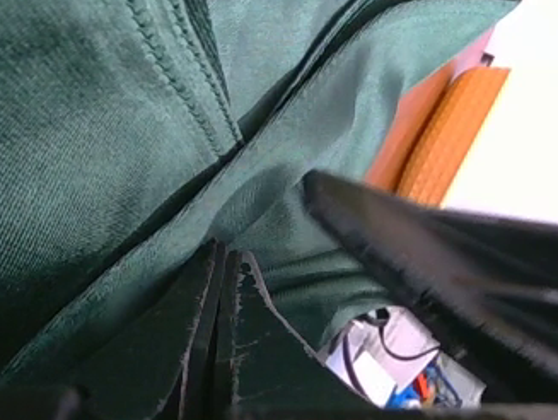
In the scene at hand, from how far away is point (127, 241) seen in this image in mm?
107

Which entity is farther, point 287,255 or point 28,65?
point 287,255

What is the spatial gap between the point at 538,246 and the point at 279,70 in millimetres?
73

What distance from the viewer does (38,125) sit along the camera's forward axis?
7.7cm

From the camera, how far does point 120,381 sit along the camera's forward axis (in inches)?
3.02

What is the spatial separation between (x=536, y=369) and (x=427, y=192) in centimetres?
36.1

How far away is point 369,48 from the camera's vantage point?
0.175 m

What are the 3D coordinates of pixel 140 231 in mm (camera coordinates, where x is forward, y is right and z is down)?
(110, -23, 3)

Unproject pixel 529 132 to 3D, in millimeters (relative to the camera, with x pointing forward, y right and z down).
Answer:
(796, 299, -94)

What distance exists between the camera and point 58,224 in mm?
88

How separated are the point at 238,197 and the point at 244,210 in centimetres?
1.1

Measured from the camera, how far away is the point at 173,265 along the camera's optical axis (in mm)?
120

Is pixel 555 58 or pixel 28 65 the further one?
pixel 555 58

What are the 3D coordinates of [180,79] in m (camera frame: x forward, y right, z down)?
(0.095, -0.014, -0.019)

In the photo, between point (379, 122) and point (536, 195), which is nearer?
point (379, 122)

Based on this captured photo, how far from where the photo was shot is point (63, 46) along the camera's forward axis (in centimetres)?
7.3

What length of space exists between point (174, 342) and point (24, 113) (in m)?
0.036

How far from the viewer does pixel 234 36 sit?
11.6 centimetres

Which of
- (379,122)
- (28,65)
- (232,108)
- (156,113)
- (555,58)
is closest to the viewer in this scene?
(28,65)

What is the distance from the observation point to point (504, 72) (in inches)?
18.93

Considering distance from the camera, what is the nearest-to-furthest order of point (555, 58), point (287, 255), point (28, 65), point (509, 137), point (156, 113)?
point (28, 65) → point (156, 113) → point (287, 255) → point (555, 58) → point (509, 137)

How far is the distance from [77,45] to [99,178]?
2.2 centimetres

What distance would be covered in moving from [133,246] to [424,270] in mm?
54
